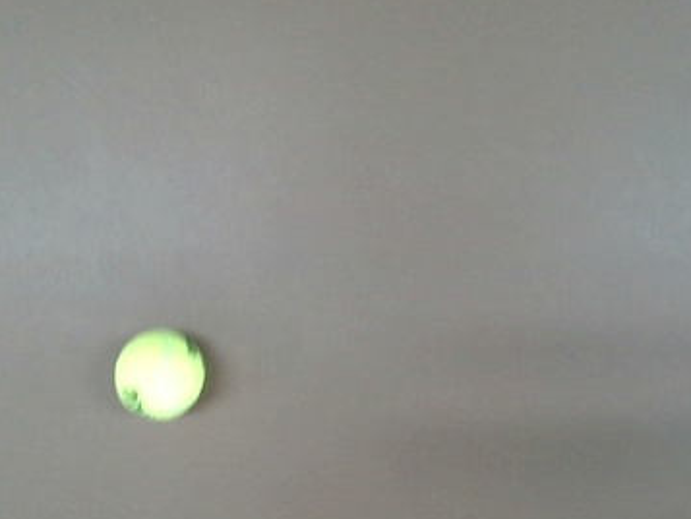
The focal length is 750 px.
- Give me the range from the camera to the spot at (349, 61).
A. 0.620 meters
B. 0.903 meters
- A
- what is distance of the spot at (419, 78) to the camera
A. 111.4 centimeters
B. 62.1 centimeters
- B
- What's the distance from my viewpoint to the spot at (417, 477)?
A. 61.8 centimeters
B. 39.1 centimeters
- A
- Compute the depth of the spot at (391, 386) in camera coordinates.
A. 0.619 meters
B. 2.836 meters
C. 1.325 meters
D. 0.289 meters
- A
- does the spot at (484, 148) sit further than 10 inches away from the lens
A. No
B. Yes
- B
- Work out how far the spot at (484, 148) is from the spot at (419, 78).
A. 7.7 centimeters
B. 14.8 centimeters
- A
